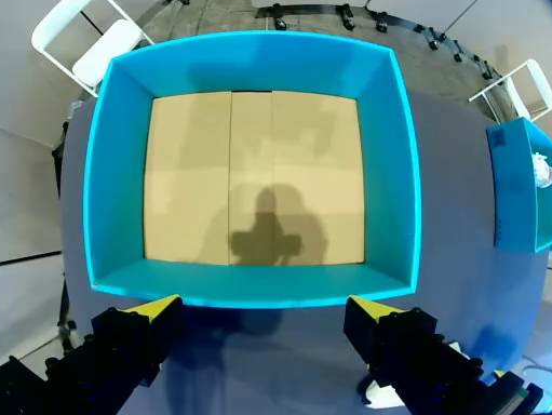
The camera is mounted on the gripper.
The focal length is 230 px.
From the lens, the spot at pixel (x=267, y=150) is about 13.4 in away.
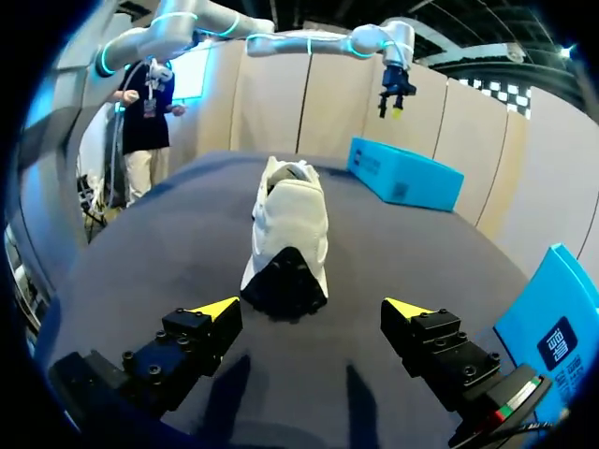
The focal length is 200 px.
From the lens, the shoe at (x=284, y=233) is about 5.7 in away.
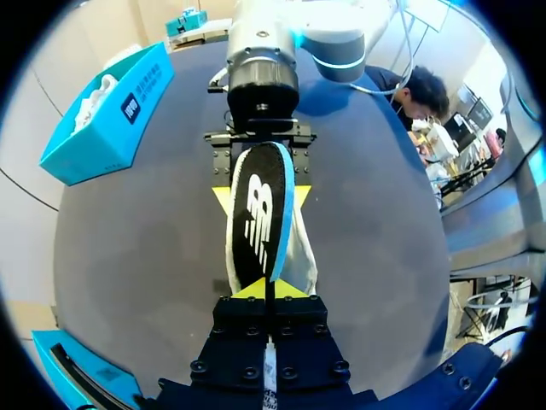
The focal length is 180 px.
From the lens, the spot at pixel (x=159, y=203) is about 9.9 in away.
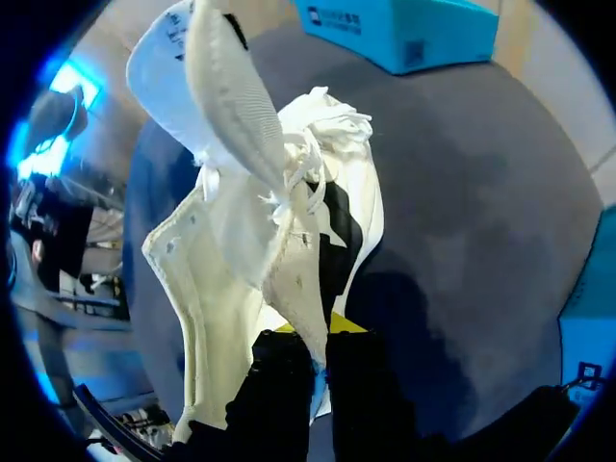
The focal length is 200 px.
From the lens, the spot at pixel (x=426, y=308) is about 6.1 in away.
